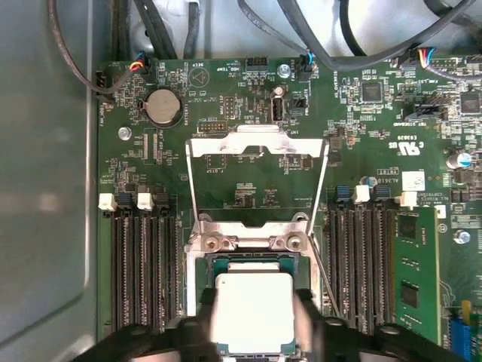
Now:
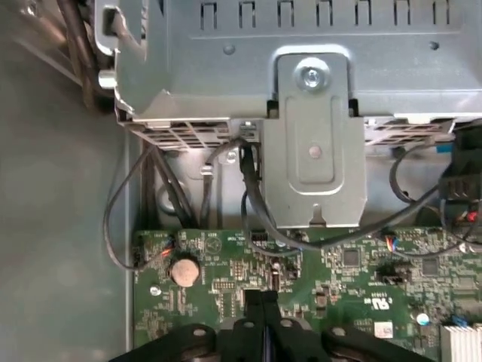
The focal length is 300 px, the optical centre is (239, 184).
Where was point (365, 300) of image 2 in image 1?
[390, 144]
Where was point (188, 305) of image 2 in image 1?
[167, 152]
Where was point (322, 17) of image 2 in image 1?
out of view
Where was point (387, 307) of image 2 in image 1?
[417, 152]
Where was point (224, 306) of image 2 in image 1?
hidden
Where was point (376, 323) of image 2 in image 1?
[404, 173]
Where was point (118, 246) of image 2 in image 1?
[75, 60]
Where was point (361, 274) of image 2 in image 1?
[385, 112]
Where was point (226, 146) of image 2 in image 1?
out of view
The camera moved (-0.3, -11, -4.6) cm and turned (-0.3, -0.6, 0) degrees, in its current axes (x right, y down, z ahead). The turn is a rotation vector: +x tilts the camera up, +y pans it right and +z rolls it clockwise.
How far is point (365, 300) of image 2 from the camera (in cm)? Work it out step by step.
Match in image 1: (390, 144)
Lens distortion: small
With the camera's turn undone = (390, 144) rotated by (0.3, 0.6, 0) degrees = (394, 142)
Disparity in y = 142 - 300 = -158 px
Pixels from centre = 142 - 184 = -42 px
Depth = (focal length · move down - pixels from centre · move ahead) / disparity = (300 · (-11) - (-42) · (-4.6)) / (-158) = (-3300 - 193.2) / (-158) = -3493.2 / (-158) = 22.1 cm
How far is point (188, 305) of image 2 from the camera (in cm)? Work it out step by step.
Match in image 1: (167, 152)
Lens distortion: small
With the camera's turn undone = (167, 152) rotated by (0.3, 0.6, 0) degrees = (170, 150)
Disparity in y = 150 - 305 = -155 px
Pixels from centre = 150 - 184 = -34 px
Depth = (focal length · move down - pixels from centre · move ahead) / disparity = (300 · (-11) - (-34) · (-4.6)) / (-155) = (-3300 - 156.4) / (-155) = -3456.4 / (-155) = 22.3 cm
